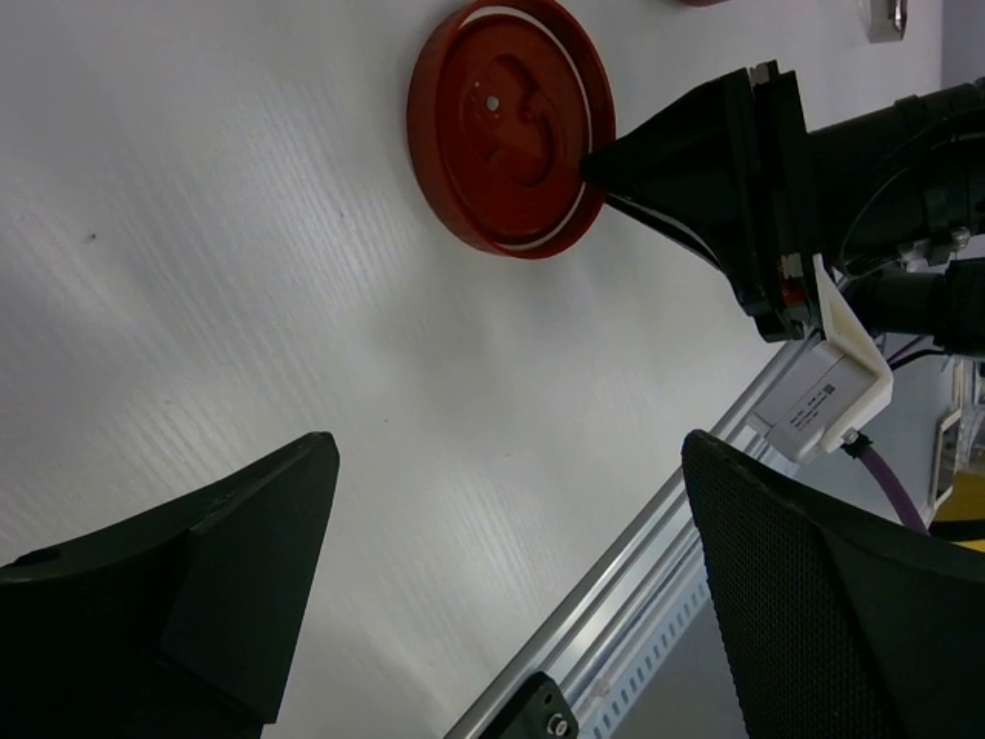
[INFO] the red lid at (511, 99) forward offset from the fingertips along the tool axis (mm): 198
